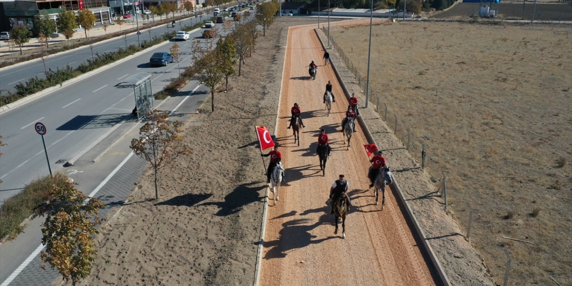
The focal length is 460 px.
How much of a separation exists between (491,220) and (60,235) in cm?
1532

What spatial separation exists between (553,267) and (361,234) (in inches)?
253

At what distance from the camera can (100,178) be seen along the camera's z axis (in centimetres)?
1992

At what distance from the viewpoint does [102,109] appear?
102ft

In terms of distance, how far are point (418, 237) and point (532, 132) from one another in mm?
17465

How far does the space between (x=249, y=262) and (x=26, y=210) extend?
30.3ft

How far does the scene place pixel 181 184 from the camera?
752 inches

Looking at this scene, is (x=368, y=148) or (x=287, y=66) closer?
(x=368, y=148)

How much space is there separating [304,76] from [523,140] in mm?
19627

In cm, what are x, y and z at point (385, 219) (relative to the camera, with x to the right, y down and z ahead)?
(353, 271, 1611)

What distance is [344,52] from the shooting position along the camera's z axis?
5775 centimetres

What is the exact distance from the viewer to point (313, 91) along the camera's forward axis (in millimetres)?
35094

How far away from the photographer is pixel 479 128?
95.1 feet

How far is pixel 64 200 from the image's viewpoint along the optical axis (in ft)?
34.6

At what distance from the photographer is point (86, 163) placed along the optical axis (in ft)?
70.9

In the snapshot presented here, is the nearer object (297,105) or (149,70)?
(297,105)

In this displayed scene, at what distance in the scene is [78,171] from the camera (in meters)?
20.7

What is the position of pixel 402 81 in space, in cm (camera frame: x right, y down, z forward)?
(1068, -561, 4162)

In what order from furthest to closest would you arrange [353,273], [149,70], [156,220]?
[149,70] > [156,220] > [353,273]

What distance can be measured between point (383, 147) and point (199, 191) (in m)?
9.87

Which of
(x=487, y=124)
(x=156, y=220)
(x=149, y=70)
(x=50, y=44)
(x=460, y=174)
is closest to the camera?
(x=156, y=220)

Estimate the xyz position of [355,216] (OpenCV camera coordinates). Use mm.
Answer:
(2499, 2643, 16281)

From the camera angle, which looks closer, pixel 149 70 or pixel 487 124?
pixel 487 124
